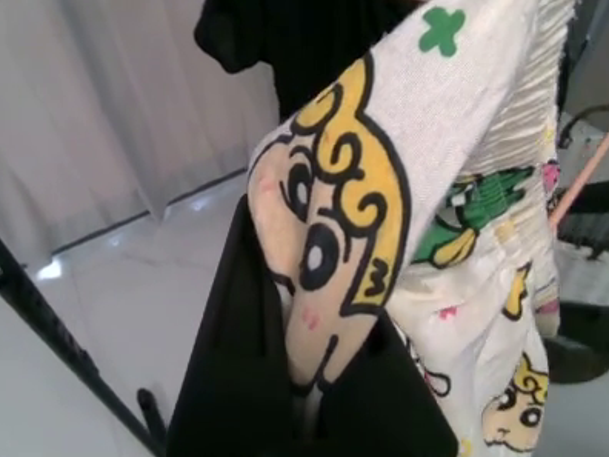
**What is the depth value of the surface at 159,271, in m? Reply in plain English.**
From where the picture was taken, the surface at 159,271 is about 1.50 metres away.

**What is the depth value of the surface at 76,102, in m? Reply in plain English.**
From where the picture was taken, the surface at 76,102 is about 1.28 metres away.

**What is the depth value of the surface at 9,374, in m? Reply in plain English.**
From where the picture was taken, the surface at 9,374 is about 1.29 metres away.

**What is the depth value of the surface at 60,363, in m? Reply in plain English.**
From where the picture was taken, the surface at 60,363 is about 1.31 metres away.

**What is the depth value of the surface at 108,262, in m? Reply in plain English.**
From where the picture was taken, the surface at 108,262 is about 1.53 metres away.

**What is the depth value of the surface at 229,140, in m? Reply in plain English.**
From where the picture was taken, the surface at 229,140 is about 1.68 metres away.

